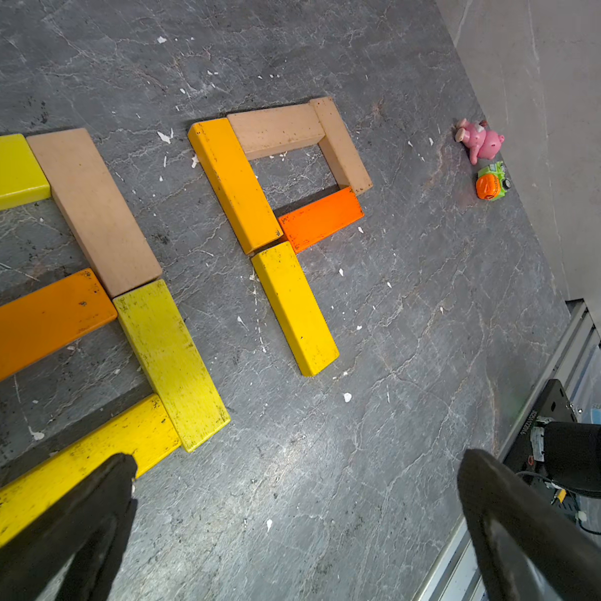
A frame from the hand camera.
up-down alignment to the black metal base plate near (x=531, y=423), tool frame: 22.0 cm down
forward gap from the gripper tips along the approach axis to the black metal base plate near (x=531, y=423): 21.8 cm
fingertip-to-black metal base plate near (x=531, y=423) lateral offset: 27.0 cm to the right
